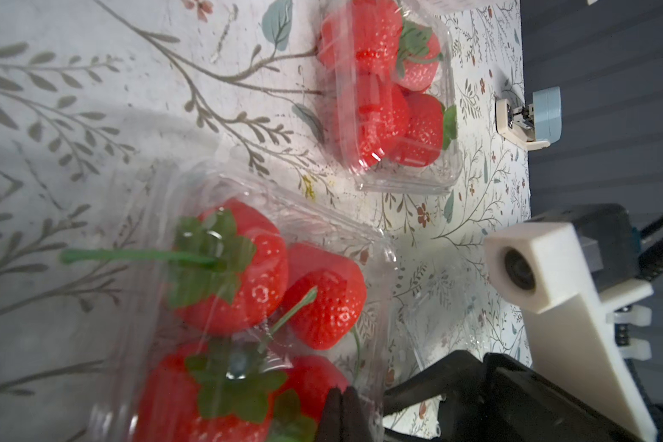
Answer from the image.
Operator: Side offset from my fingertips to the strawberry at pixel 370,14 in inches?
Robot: 0.5 inches to the right
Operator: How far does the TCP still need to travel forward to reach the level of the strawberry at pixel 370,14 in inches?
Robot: 3.7 inches
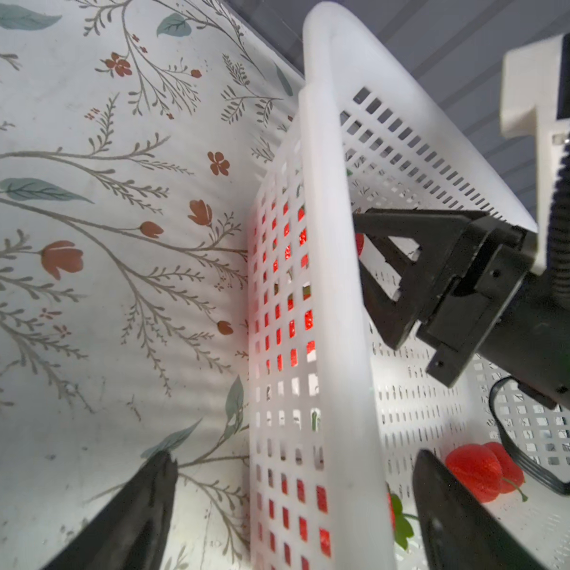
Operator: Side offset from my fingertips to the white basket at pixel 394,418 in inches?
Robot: 3.1 inches to the right
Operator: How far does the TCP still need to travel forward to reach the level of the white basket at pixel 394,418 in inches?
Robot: 4.5 inches
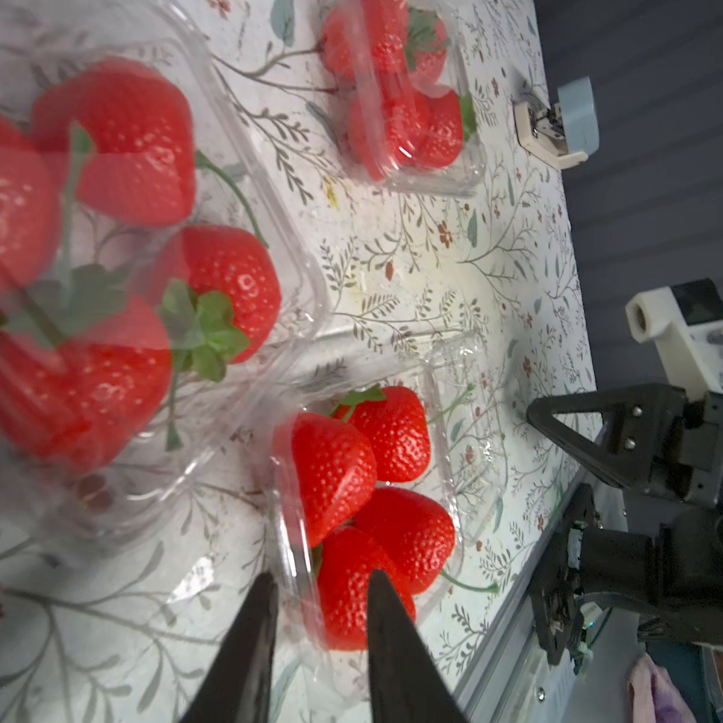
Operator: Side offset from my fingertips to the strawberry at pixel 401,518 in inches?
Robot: 1.3 inches to the right
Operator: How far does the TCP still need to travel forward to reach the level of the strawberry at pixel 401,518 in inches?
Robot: 2.1 inches
